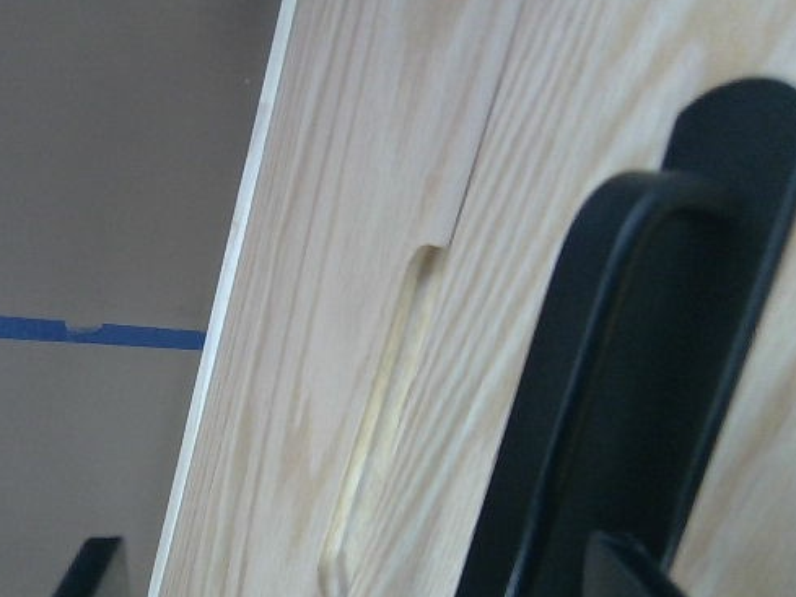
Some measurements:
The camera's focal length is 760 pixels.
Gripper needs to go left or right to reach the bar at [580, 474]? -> right
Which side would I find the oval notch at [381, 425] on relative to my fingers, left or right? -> right
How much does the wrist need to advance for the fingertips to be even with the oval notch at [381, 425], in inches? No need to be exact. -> 3
